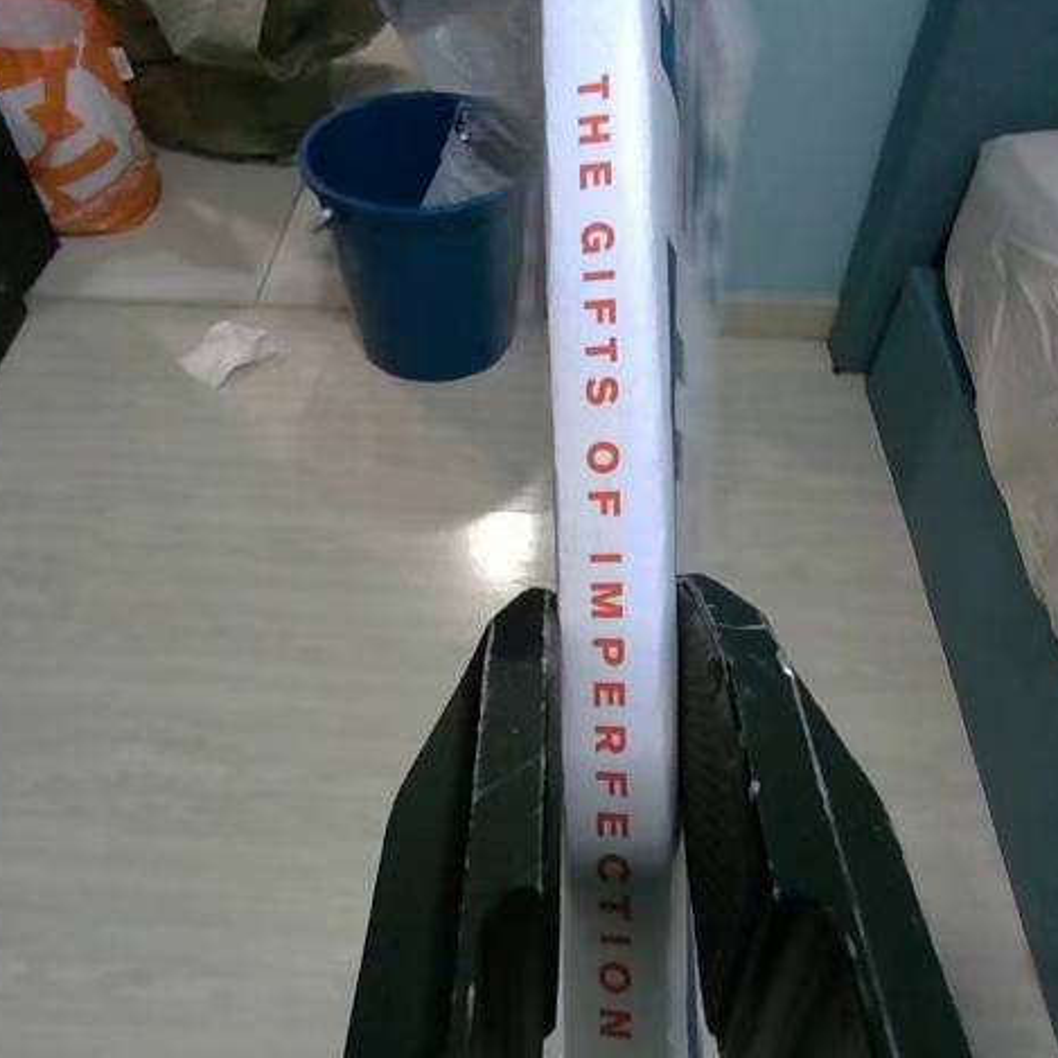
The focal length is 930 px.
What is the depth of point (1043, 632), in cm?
78.5
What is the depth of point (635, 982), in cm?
9.2
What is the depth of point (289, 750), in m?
0.88
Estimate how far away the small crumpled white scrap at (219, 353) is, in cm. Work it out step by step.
Real size: about 11.8 cm
Endpoints: (187, 373), (262, 328)
Size in the image = sqrt((262 - 187)^2 + (373 - 328)^2) = 87 px
Depth = focal length * real size / size in the image = 930 * 11.8 / 87 = 126.1 cm
